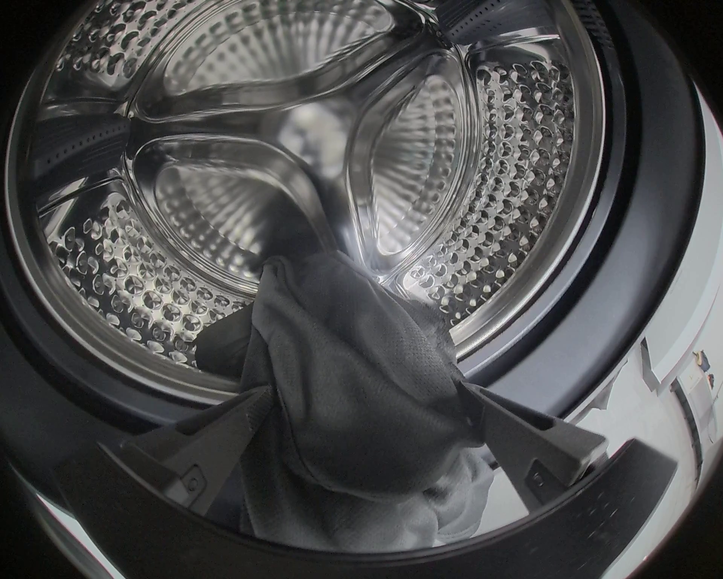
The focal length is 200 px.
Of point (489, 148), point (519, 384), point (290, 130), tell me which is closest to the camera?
point (519, 384)

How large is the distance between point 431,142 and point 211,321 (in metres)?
0.405

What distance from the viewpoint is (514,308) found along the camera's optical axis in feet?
0.392

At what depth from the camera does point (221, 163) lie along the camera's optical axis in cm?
17.4

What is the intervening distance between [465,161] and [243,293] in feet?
1.398

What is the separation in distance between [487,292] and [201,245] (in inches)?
15.78

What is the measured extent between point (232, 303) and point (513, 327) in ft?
1.099

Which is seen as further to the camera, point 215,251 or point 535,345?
point 215,251

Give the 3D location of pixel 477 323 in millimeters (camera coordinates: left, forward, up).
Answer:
(-93, 140, -28)

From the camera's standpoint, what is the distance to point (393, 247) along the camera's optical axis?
1.097ft

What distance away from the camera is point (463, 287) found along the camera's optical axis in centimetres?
25.5

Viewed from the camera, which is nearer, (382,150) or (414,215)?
(382,150)

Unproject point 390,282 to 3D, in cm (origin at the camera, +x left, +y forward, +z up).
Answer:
(-5.2, 35.1, 1.1)

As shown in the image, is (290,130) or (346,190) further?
(346,190)

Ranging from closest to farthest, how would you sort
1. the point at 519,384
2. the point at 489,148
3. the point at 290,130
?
the point at 519,384 < the point at 290,130 < the point at 489,148

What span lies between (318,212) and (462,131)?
0.870 feet

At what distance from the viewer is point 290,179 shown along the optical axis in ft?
0.677

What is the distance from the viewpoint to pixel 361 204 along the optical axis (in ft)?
0.833

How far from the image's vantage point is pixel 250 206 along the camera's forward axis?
0.241 meters

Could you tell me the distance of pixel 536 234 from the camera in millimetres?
175

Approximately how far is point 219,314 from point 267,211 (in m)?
0.158

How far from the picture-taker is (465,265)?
0.264 metres

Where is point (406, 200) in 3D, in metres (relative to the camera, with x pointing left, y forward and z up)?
(-0.072, 0.291, 0.140)
